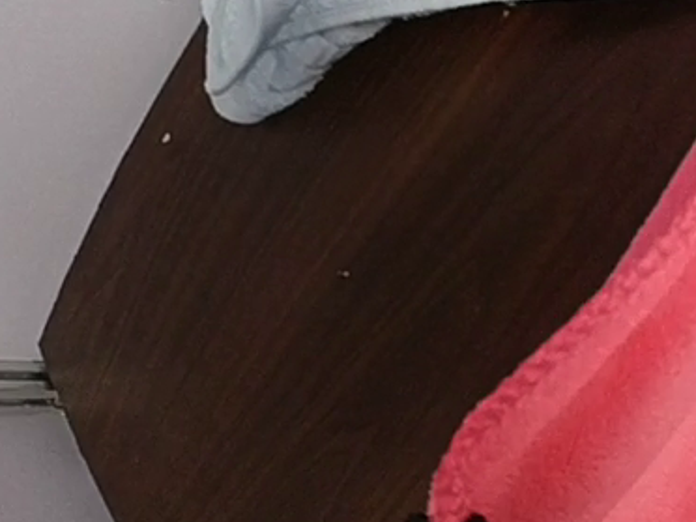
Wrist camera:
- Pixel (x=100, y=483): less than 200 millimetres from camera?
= no
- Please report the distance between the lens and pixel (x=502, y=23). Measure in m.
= 0.22
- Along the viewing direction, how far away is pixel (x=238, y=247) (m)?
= 0.30
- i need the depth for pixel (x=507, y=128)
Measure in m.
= 0.22
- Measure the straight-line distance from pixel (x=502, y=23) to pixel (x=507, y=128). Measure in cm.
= 4
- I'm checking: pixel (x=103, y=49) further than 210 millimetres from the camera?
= yes
